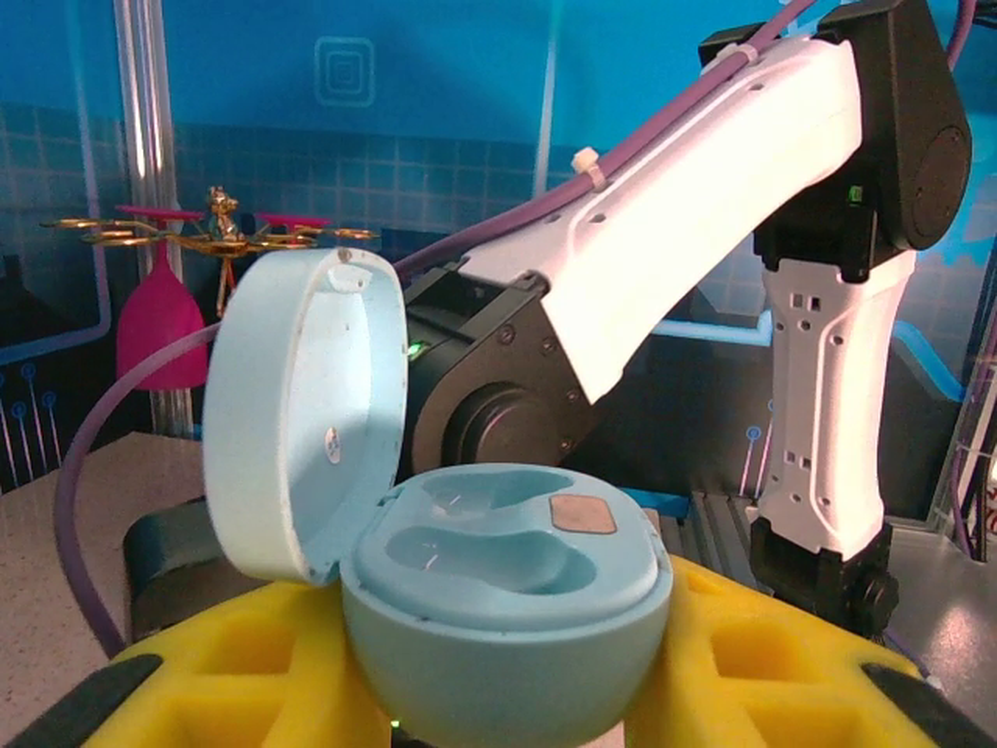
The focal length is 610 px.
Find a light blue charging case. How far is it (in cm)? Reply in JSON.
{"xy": [507, 602], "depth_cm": 6.2}
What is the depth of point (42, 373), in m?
0.682
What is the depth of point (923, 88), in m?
0.254
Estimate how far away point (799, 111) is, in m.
0.242
